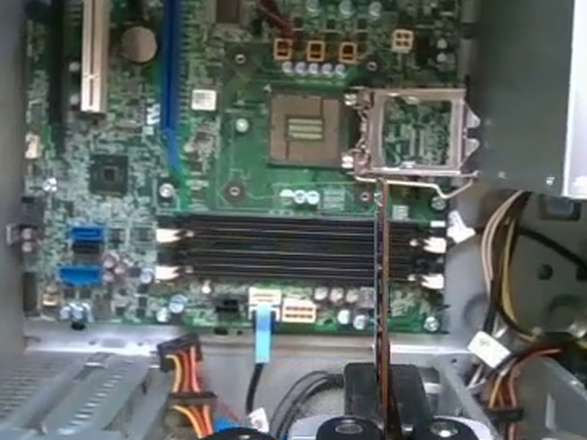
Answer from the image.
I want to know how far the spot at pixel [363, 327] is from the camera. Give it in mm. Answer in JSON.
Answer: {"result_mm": 367}
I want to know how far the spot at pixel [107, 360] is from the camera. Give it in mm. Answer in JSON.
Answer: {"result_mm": 370}
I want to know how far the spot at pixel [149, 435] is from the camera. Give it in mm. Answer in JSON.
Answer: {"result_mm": 287}
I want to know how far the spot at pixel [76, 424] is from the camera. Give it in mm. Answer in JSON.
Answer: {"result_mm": 282}
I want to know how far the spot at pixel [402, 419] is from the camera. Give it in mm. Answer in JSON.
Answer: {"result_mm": 129}
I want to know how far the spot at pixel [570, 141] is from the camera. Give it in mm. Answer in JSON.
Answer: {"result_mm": 222}
